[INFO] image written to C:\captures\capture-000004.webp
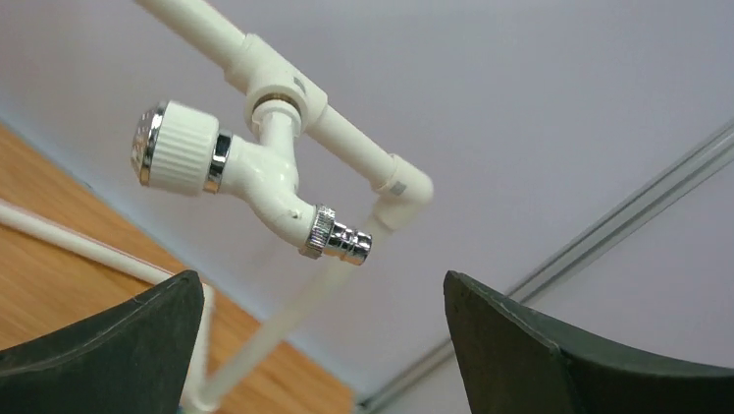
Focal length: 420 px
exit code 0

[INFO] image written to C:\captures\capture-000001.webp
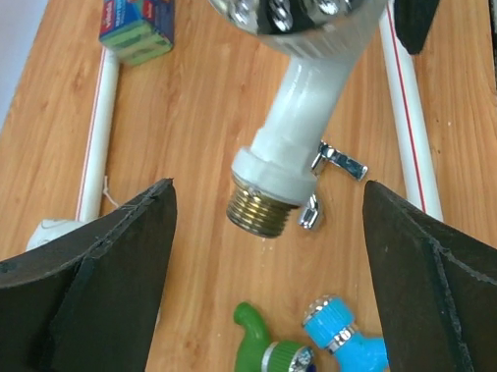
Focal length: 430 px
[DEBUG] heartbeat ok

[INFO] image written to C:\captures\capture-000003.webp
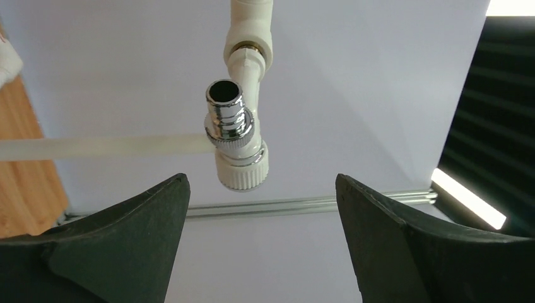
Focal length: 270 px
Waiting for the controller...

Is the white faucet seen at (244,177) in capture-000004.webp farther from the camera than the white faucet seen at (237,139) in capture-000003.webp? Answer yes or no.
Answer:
Yes
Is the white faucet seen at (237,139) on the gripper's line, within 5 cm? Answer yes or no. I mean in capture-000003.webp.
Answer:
Yes
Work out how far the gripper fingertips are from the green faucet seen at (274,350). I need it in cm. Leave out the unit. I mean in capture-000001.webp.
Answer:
24.2
